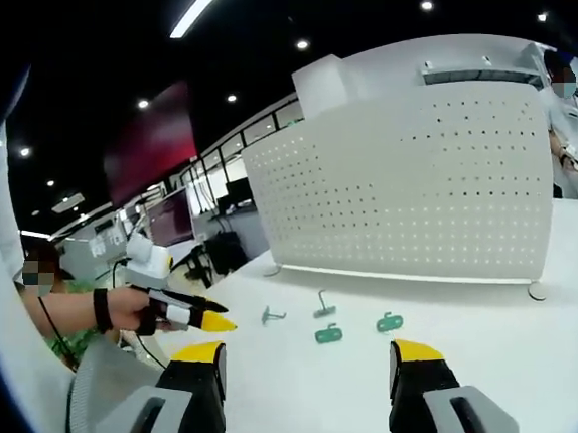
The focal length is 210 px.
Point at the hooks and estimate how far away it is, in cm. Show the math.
Pixel: (329, 334)
Opposite edges: (316, 340), (341, 330)
Apparent size = √((341 - 316)² + (340 - 330)²) = 27 px
True size ≈ 4.3 cm
Depth = focal length × true size / apparent size = 210 × 4.3 / 27 = 33.4 cm
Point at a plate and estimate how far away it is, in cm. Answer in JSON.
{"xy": [425, 187], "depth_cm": 32.4}
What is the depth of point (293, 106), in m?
3.348
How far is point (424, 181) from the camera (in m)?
0.321
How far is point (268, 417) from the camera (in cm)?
20.7
